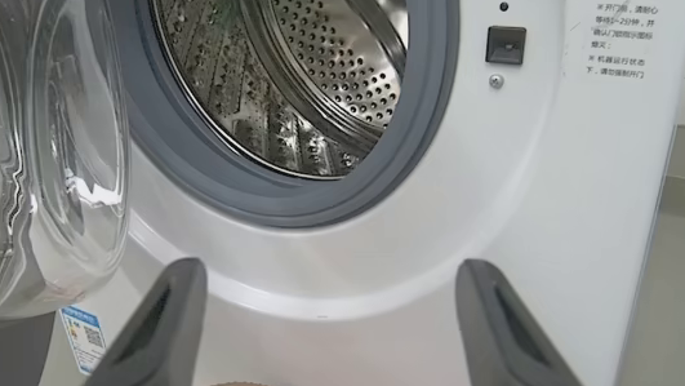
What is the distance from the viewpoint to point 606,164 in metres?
0.383

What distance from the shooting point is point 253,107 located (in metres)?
0.864

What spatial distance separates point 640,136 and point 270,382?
0.411 m

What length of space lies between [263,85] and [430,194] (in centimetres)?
48.6

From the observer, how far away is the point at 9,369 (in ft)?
1.221

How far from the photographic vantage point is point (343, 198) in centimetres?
50.1

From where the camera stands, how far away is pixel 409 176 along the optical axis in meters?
0.476

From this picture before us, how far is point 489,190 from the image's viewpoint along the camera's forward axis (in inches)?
17.45

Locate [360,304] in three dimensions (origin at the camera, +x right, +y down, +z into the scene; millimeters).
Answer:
(12, 94, 530)

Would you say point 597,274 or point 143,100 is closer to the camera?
point 597,274

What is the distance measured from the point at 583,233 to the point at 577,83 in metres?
0.096

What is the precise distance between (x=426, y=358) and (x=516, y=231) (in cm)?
14.5

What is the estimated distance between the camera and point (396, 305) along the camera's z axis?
50.1cm

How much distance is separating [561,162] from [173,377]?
34.7 cm

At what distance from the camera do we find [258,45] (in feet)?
2.989

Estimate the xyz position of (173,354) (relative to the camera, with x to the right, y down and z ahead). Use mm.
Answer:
(-24, 23, 88)

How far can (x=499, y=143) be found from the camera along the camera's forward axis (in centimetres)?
42.8

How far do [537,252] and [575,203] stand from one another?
0.044 meters

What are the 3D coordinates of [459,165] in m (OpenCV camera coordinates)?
(0.079, -0.018, 0.449)

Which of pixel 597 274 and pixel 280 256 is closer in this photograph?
pixel 597 274

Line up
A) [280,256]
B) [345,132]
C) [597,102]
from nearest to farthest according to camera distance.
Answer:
[597,102] → [280,256] → [345,132]

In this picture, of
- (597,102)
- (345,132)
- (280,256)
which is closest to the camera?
(597,102)
